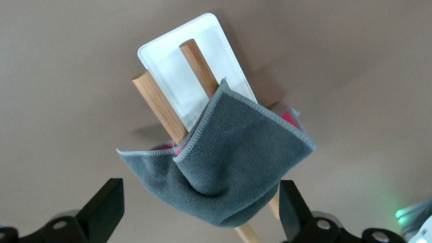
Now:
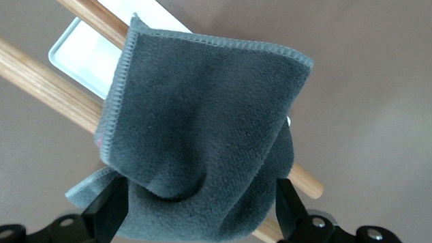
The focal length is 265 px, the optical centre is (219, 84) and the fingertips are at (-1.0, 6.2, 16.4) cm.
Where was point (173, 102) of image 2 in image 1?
[226, 141]
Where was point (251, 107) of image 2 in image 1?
[270, 164]
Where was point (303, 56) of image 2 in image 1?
[312, 143]
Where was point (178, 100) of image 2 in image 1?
[229, 140]
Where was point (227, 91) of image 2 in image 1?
[259, 146]
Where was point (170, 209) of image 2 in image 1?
[200, 200]
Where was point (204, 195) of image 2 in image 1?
[225, 202]
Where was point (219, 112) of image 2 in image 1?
[250, 158]
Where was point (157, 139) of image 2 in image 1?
[210, 161]
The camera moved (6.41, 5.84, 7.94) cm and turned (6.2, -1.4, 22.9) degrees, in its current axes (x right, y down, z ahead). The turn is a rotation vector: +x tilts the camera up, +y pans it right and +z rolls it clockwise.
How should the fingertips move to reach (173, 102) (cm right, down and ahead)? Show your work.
Same point in image 1: (226, 141)
Lens distortion: small
With the camera's turn undone = (226, 141) rotated by (-6.2, 1.4, -22.9) degrees = (261, 162)
Disparity in x = 261 - 173 = 88 px
Pixels from centre = 261 - 219 = 42 px
Depth = (focal length · move right - pixels from centre · move ahead) / disparity = (265 · 6.41 - 42 · 7.94) / 88 = (1698.65 - 333.48) / 88 = 1365.17 / 88 = 15.5 cm
Right of the camera = (x - centre x) · depth / focal length = (173 - 219) · 15.5 / 265 = -2.7 cm
Down from the camera = (y - centre y) · depth / focal length = (102 - 84) · 15.5 / 265 = 1.1 cm
From the fingertips = (right, down, depth) - fingertips = (-2.7, 1.1, 15.5) - (-1.0, 6.2, 16.4) = (-1.7, -5.1, -0.9) cm
Between the fingers? no
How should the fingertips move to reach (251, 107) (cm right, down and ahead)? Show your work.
Same point in image 1: (270, 164)
Lens distortion: small
With the camera's turn undone = (270, 164) rotated by (-6.2, 1.4, -22.9) degrees = (313, 167)
Disparity in x = 313 - 251 = 62 px
Pixels from centre = 313 - 219 = 94 px
Depth = (focal length · move right - pixels from centre · move ahead) / disparity = (265 · 6.41 - 94 · 7.94) / 62 = (1698.65 - 746.36) / 62 = 952.29 / 62 = 15.4 cm
Right of the camera = (x - centre x) · depth / focal length = (251 - 219) · 15.4 / 265 = 1.9 cm
Down from the camera = (y - centre y) · depth / focal length = (107 - 84) · 15.4 / 265 = 1.3 cm
From the fingertips = (right, down, depth) - fingertips = (1.9, 1.3, 15.4) - (-1.0, 6.2, 16.4) = (2.9, -4.9, -1.0) cm
Between the fingers? no
